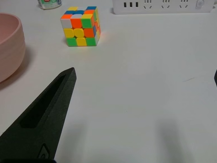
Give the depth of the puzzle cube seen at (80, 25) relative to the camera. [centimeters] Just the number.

32.7

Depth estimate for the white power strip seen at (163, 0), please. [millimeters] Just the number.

411

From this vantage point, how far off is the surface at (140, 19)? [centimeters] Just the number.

41.9

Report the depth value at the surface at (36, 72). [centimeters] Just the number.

31.4

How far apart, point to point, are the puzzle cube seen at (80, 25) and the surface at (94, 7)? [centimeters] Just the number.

5.2

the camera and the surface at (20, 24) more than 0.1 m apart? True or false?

True

